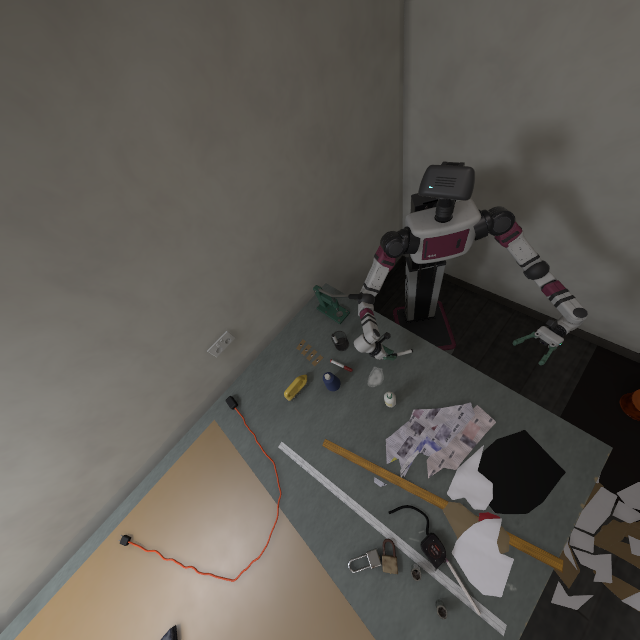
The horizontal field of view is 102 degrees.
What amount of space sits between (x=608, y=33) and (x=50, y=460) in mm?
2609

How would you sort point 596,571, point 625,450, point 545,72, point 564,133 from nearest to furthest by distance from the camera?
point 545,72 < point 564,133 < point 596,571 < point 625,450

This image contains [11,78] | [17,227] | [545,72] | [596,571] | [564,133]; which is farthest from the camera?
[596,571]

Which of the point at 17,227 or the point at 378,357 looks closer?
the point at 17,227

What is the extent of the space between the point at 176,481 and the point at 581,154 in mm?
2505

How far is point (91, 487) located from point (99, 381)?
0.654 m

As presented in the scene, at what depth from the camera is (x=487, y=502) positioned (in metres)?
0.988

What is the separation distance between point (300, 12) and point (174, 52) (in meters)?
0.500

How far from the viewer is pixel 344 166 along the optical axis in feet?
4.631

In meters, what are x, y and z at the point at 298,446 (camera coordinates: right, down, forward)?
(-0.106, 0.624, 1.271)

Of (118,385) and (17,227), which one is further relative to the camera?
(118,385)

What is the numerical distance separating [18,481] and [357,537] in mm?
1342

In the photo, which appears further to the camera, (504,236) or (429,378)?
(429,378)

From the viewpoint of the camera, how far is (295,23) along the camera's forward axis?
35.66 inches

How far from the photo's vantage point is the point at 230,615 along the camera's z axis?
3.376 ft

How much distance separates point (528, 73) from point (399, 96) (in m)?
0.607

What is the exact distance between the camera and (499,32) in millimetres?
1052

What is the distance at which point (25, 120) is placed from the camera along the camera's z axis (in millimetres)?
605

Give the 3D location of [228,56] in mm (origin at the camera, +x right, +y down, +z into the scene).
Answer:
(-290, -836, 817)

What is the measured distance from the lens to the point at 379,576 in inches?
38.21

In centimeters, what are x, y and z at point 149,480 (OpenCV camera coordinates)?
(-91.9, 86.5, 138.8)

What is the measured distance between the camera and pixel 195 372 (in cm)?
137.1

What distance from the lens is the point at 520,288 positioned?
6.306 feet
